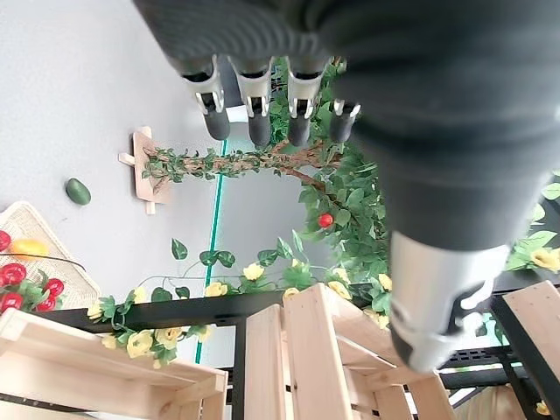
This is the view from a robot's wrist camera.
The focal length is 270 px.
Q1. pixel (476, 73) or pixel (415, 256) nearer to camera
A1. pixel (476, 73)

Q2. Say which is nearer to the lens: pixel (60, 265) or pixel (534, 143).
A2. pixel (534, 143)

Q3. Q: distance between pixel (447, 223) and pixel (60, 265) in cm? A rough figure will do. Leave out the unit.
A3. 105

Q4. does pixel (41, 76) sit closer to the lens than pixel (447, 223) does
A4. No.

Q5. What depth would a depth sensor at the camera report for pixel (368, 147) in cm? A rough figure will do. Leave out the unit.
A5. 6

Q6. Roughly how far is pixel (41, 76) from pixel (534, 143) in the actual scene in cm? A rough figure will do. Leave out the unit.
A6. 135

